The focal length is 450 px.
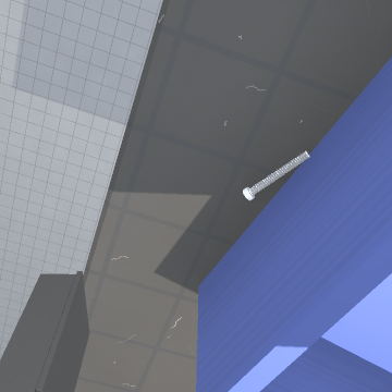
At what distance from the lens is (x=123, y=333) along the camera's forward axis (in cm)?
20.2

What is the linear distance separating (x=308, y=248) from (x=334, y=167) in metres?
0.027

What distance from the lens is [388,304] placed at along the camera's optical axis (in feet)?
0.607

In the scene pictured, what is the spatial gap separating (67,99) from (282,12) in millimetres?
987

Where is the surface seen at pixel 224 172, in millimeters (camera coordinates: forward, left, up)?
(160, -10, 8)

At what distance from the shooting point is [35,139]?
110.1 centimetres

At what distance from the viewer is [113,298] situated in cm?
19.1

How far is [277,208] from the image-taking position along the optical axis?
157mm

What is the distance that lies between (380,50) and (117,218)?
0.349ft

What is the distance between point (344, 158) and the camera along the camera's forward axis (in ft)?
0.438

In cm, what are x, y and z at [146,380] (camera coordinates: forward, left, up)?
(21.7, 2.4, -8.9)

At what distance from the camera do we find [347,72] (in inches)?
5.57

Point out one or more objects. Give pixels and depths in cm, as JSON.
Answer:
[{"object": "bolt", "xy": [275, 175], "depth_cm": 15.6}]

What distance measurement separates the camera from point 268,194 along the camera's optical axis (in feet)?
0.538
